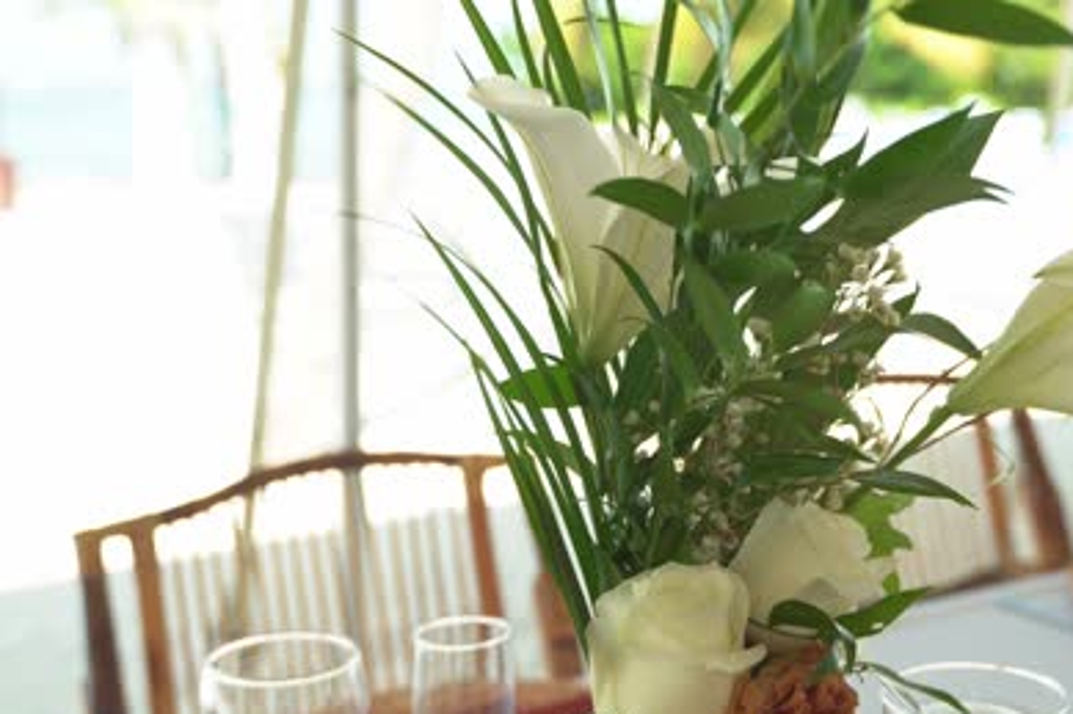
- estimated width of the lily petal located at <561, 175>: 3.7cm
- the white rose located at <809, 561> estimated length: 7.7cm
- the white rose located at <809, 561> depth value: 114.2cm
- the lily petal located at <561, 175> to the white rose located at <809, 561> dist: 22.5cm
